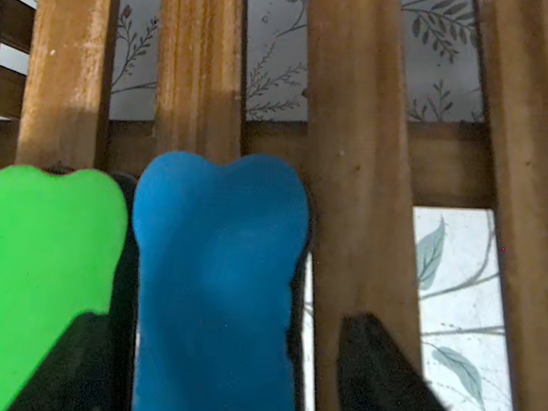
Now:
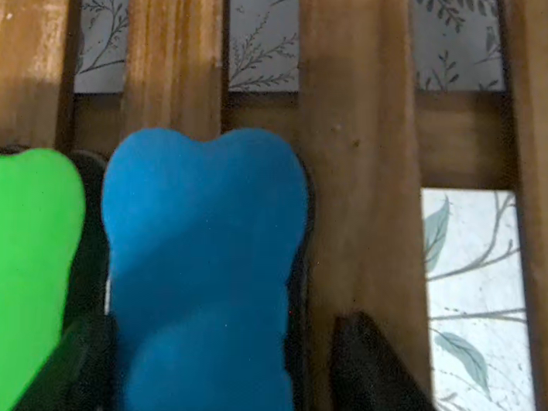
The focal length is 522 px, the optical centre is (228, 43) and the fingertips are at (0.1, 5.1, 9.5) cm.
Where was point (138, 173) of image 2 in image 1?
[164, 191]
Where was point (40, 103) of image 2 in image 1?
[80, 129]
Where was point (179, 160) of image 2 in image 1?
[201, 180]
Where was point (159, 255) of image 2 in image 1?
[182, 261]
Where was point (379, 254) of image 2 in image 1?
[377, 264]
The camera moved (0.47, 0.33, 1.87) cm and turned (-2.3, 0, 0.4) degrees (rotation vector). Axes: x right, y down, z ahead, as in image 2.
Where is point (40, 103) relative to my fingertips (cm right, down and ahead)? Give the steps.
In image 1: (80, 129)
Lens distortion: small
Without the rotation = (80, 129) rotated by (2.3, 0, -0.4) degrees = (81, 109)
Shift in x = 81 − 40 = 41 px
Pixels from centre = 81 − 228 = -147 px
Depth = (focal length × move right − pixels from centre × move ahead) / shift = (522 × 0.47 − (-147) × 1.87) / 41 = (245.34 − (-274.89)) / 41 = 520.23 / 41 = 12.7 cm
Right of the camera = (x − centre x) × depth / focal length = (40 − 228) × 12.7 / 522 = -4.6 cm
Down from the camera = (y − centre y) × depth / focal length = (103 − 43) × 12.7 / 522 = 1.5 cm
From the fingertips = (right, down, depth) − fingertips = (-4.6, 1.5, 12.7) − (0.1, 5.1, 9.5) = (-4.7, -3.6, 3.2) cm
Between the fingers? no
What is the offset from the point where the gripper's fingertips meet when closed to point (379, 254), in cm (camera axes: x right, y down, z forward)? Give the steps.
In image 1: (377, 264)
Lens distortion: small, but non-square pixels can throw off triangulation
Depth by eye ≈ 10.0 cm
Right of the camera ≈ 2.9 cm
Down from the camera ≈ 3.8 cm
From the fingertips = (right, down, depth) − fingertips = (2.9, 3.8, 10.0) − (0.1, 5.1, 9.5) = (2.8, -1.3, 0.5) cm
Between the fingers? maybe
